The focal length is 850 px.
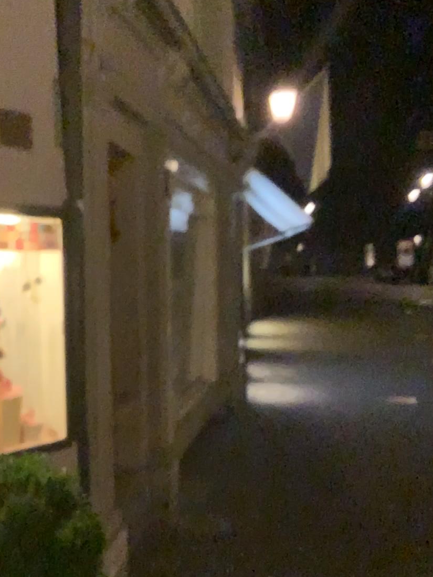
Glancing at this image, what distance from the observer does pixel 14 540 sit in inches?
96.7

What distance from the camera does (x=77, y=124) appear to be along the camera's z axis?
359 cm

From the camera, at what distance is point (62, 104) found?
3.50 meters

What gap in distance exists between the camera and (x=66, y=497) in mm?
2733
